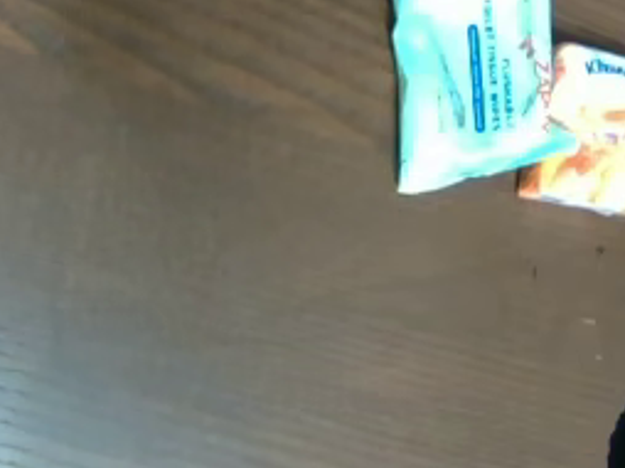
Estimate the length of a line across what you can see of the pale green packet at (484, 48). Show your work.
Physical span: about 7.2 cm
Endpoints: (397, 55), (549, 44)
Span in the image = sqrt((549 - 397)^2 + (55 - 44)^2) = 152 px
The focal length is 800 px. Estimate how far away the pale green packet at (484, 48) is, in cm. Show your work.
Depth = focal length * physical span / span in the image = 800 * 7.2 / 152 = 37.9 cm
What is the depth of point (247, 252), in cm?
36.4
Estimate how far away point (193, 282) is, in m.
0.357
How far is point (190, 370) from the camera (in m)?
0.354
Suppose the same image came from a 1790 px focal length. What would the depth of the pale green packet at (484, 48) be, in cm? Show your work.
Depth = focal length * physical span / span in the image = 1790 * 7.2 / 152 = 84.8 cm
